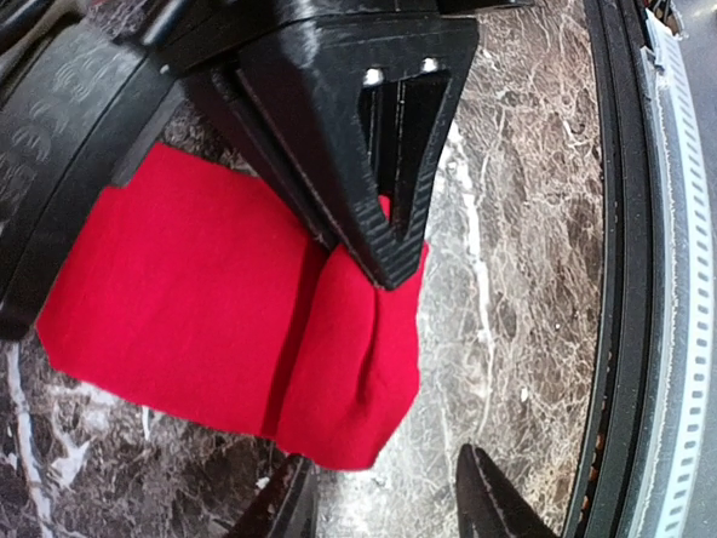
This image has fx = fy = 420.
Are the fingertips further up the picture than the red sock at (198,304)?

no

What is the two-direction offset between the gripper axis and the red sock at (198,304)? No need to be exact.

6 cm to the left; 2 cm up

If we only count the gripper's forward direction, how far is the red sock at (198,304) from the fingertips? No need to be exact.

4 cm

